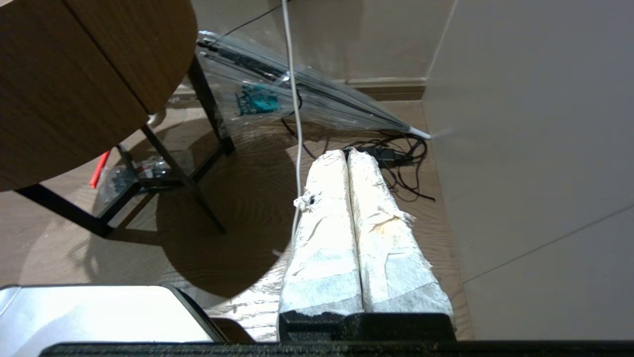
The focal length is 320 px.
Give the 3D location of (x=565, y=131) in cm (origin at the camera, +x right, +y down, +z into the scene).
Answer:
(26.2, -5.1, 33.0)

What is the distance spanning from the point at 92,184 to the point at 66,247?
0.519ft

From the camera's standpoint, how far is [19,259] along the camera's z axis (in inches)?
27.95

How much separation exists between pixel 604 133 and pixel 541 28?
0.151 metres

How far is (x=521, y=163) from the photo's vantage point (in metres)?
0.414

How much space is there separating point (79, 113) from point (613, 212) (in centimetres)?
49.2

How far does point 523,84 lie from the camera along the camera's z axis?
40.1 centimetres

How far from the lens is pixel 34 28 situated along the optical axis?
0.739 feet

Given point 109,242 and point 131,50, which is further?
point 109,242

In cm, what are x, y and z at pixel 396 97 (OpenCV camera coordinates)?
(21.1, -21.8, 84.7)

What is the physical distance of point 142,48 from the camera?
0.985 ft

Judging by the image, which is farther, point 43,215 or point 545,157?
point 43,215

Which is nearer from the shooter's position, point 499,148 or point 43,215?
point 499,148

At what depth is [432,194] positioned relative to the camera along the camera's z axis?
0.780 m

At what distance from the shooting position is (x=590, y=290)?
1.050ft

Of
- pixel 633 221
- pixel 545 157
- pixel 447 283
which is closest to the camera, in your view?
pixel 633 221

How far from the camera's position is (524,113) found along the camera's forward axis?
0.402 m

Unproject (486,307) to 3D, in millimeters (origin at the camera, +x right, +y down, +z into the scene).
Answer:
(299, 225, 557)

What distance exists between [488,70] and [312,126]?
20.24 inches

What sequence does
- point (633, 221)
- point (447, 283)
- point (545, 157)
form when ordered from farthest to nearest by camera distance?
point (447, 283), point (545, 157), point (633, 221)

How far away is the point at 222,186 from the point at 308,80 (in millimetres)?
351

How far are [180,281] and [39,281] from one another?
29.7 centimetres

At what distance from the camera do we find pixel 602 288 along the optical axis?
0.305 metres
